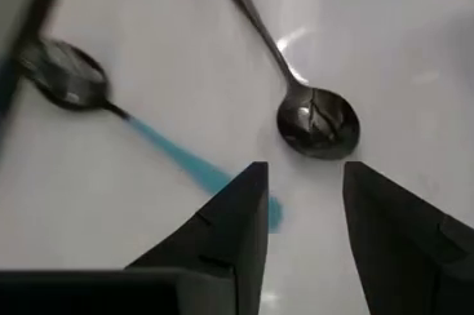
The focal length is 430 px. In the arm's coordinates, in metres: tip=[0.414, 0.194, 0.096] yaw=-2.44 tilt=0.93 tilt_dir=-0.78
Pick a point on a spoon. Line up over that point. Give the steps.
Spoon: pixel (319, 127)
Going straight down, the gripper lands at: (324, 268)
Error right in the picture: about 0.001 m
Error up in the picture: about 0.059 m
Picture right, in the arm's axes = (cos(yaw), sin(yaw)) = (cos(-2.44), sin(-2.44)) = (-0.764, -0.645)
Picture up, in the arm's axes = (-sin(yaw), cos(yaw)) = (0.645, -0.764)
Move = error right * picture right + error up * picture up = 0.001 * (-0.764, -0.645) + 0.059 * (0.645, -0.764) = (0.037, -0.046) m
Goal = tip + move = (0.414, 0.194) + (0.037, -0.046) = (0.451, 0.148) m
Length of the move = sqrt(0.037^2 + (-0.046)^2) = 0.059 m
Already lined up (within 0.02 m)? 0.059 >= 0.02, so no
